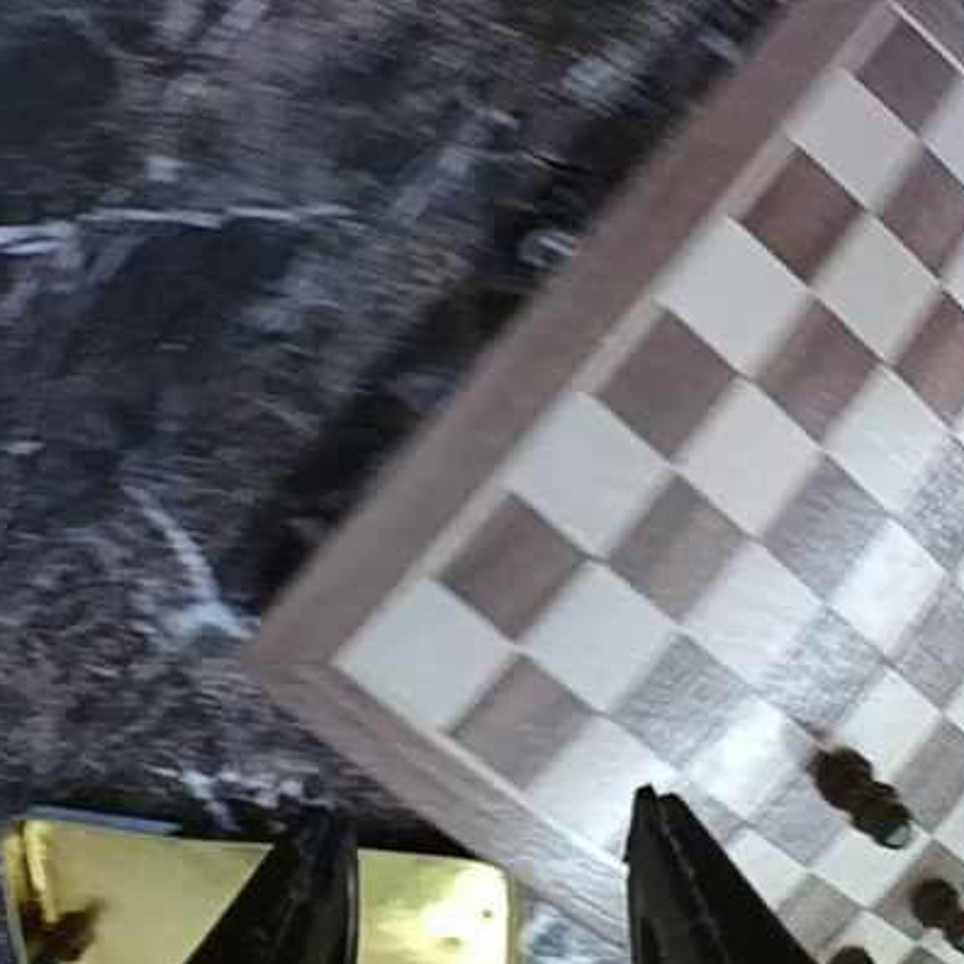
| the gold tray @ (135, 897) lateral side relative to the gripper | Left. |
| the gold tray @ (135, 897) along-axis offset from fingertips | 8.1 cm. |
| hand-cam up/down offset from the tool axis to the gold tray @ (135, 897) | Down by 16.4 cm. |
